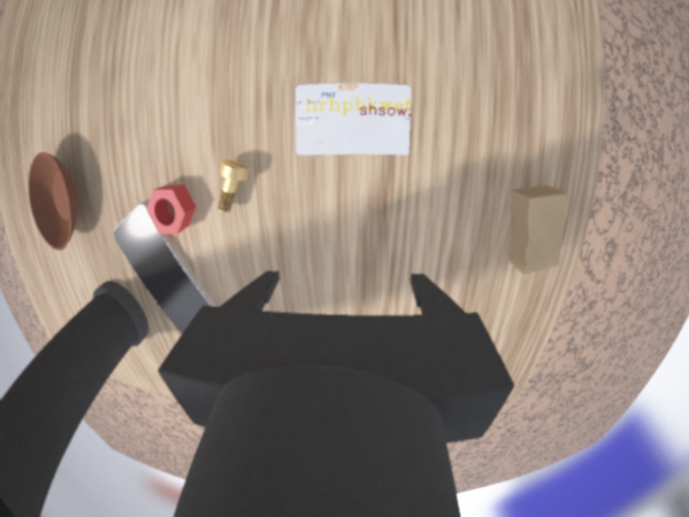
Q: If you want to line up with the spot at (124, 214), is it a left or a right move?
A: Left
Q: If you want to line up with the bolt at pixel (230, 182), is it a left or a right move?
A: Left
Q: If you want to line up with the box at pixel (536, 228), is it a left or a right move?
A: Right
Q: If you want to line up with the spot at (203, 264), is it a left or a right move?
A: Left
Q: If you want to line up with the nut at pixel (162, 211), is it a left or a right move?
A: Left
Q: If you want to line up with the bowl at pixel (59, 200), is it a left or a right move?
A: Left
